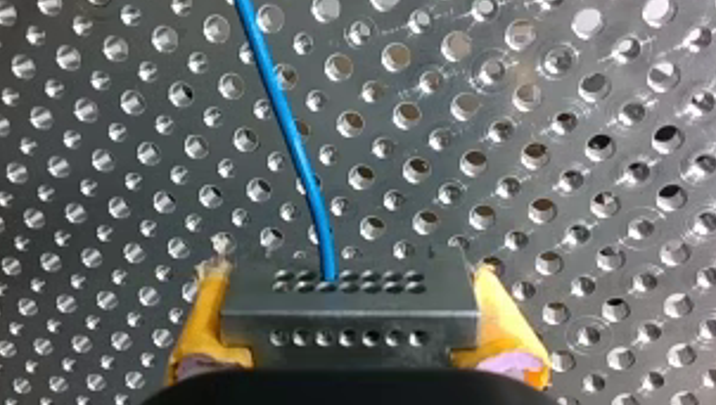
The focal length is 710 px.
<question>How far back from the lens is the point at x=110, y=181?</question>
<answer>27.7 cm</answer>
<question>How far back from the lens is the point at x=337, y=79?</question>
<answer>24.3 cm</answer>
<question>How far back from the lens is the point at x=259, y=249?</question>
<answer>27.5 cm</answer>
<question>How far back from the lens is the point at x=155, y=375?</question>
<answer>30.9 cm</answer>
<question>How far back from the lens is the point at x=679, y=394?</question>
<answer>26.2 cm</answer>
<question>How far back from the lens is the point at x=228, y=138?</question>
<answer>26.0 cm</answer>
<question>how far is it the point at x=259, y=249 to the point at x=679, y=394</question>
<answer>16.2 cm</answer>
